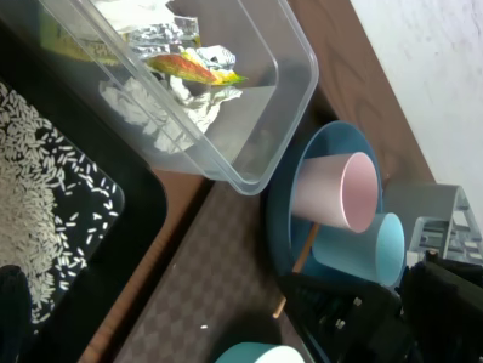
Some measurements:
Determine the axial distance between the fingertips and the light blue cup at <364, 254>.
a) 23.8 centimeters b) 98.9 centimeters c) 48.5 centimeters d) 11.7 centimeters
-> a
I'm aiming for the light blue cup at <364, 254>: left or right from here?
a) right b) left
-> a
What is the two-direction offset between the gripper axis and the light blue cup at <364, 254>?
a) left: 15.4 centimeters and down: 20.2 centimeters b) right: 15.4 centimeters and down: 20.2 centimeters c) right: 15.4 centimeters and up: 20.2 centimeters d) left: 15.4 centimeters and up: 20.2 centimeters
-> b
